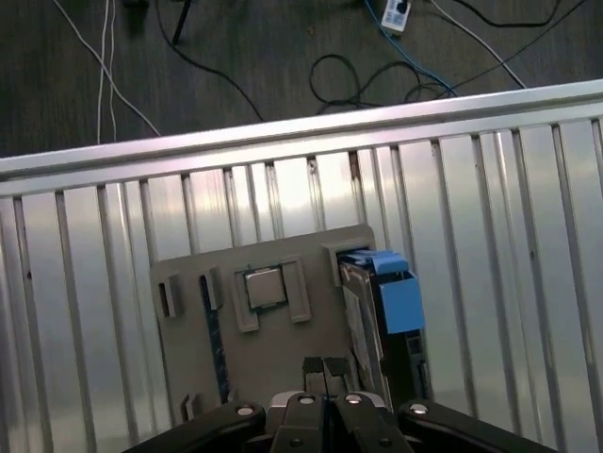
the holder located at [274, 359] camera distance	341 millimetres
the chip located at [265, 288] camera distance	334 millimetres
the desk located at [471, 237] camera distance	358 millimetres
